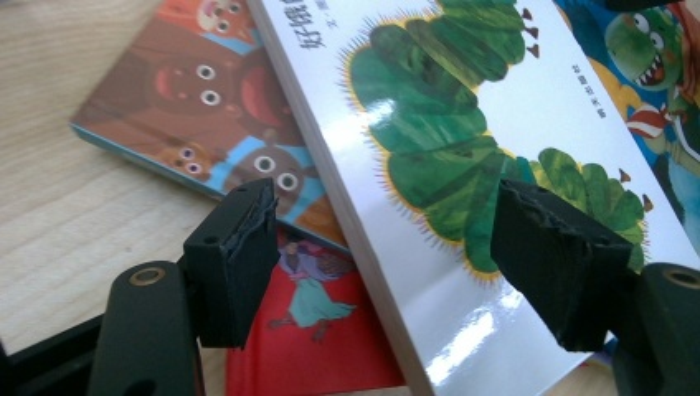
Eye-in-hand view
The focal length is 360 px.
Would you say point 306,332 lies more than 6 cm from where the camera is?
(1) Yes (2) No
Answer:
1
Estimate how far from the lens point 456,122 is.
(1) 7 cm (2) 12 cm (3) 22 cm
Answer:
2
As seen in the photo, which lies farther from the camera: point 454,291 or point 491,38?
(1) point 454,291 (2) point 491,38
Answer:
2
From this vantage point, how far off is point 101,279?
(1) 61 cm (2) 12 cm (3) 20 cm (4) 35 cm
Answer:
2
